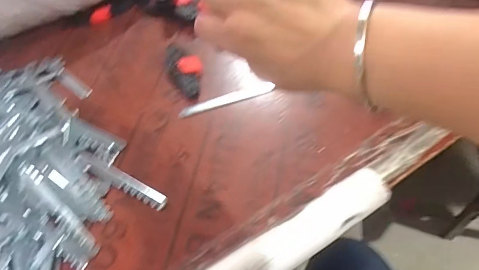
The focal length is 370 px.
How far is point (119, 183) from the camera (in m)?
0.479
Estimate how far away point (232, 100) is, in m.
0.547
